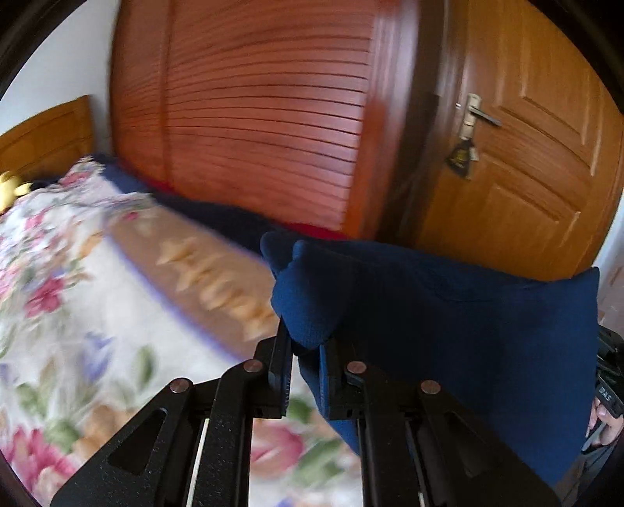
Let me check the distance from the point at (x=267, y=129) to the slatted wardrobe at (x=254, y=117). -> 1.8 inches.
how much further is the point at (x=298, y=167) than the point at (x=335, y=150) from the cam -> 2.3 inches.
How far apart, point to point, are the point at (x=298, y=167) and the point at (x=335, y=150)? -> 3.5 inches.
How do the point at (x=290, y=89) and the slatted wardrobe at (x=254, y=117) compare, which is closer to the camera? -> The point at (x=290, y=89).
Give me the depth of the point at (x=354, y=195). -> 16.0 inches.
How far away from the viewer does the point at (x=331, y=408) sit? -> 2.6 inches.
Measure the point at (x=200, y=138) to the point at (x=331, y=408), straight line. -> 26.4 inches.
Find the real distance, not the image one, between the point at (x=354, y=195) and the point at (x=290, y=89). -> 9.2 inches.
